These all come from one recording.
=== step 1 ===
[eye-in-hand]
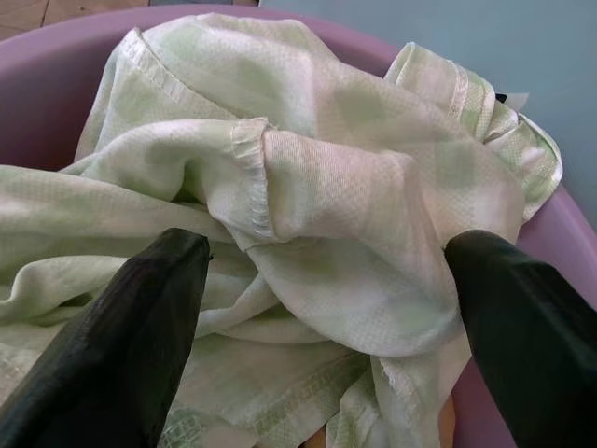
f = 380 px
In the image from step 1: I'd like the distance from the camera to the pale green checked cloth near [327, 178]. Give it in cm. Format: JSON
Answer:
{"value_cm": 7.7}
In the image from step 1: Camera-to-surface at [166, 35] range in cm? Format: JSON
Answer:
{"value_cm": 10.7}
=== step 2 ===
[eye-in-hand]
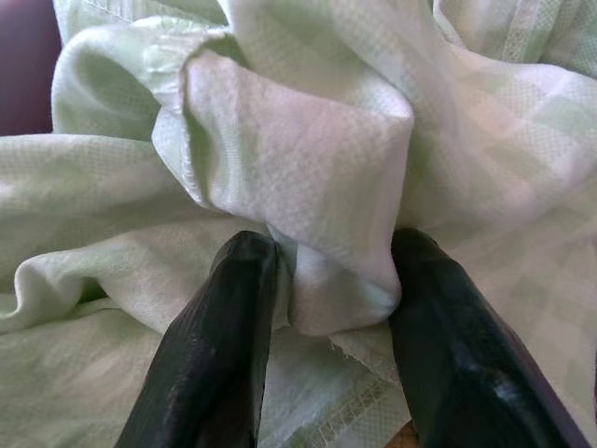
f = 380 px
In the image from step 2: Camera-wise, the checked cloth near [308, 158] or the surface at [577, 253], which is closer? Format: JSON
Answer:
{"value": "checked cloth near [308, 158]"}
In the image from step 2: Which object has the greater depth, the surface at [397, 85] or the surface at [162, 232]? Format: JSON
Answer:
{"value": "surface at [162, 232]"}
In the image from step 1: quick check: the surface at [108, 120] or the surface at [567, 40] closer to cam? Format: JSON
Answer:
{"value": "surface at [108, 120]"}
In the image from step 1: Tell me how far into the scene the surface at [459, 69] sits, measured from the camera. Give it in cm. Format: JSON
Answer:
{"value_cm": 15.6}
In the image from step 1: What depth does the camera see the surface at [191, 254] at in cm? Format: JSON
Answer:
{"value_cm": 8.8}
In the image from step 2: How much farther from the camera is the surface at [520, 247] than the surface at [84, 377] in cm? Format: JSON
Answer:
{"value_cm": 2.4}
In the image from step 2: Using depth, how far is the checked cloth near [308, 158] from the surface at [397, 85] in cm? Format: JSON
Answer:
{"value_cm": 2.3}
